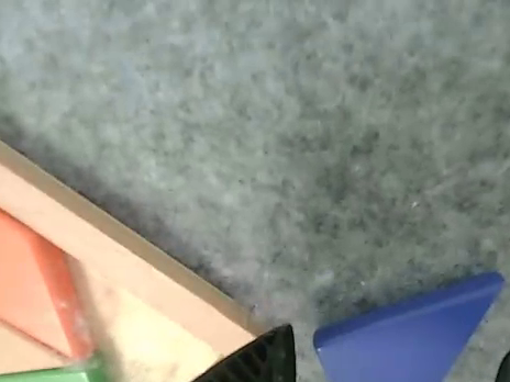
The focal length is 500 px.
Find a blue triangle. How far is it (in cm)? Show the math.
Position in the image: (388, 357)
Edges: (351, 318), (442, 379)
Size in pixels = √((442 − 351)² + (379 − 318)²) = 110 px
Physical size ≈ 2.8 cm
Depth = focal length × physical size / size in pixels = 500 × 2.8 / 110 = 12.7 cm
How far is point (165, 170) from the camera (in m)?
0.117
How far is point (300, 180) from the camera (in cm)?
11.6
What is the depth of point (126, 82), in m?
0.110
